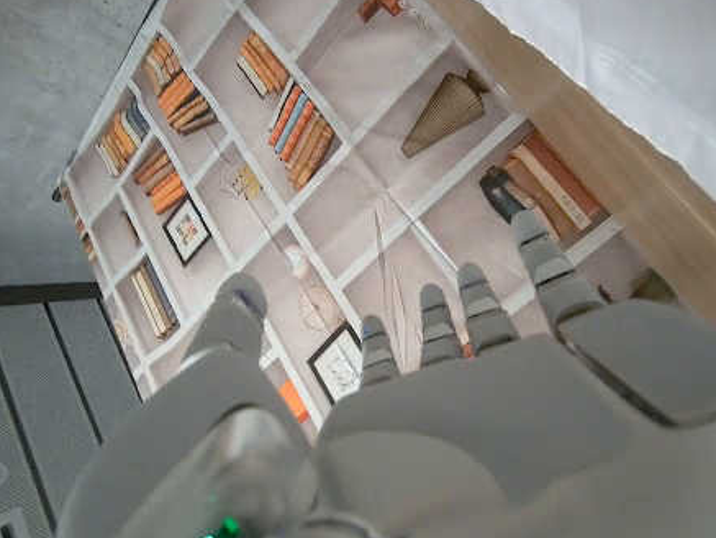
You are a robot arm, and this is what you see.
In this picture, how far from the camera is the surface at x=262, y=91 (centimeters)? Close to 65.0 centimeters.
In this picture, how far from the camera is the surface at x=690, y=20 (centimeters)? Close to 17.3 centimeters.
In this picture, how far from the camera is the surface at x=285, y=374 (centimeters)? Close to 60.0 centimeters.
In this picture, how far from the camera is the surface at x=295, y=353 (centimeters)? Close to 59.4 centimeters.
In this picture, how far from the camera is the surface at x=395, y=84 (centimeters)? Close to 54.3 centimeters.
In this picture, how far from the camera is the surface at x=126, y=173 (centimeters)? Close to 81.1 centimeters.
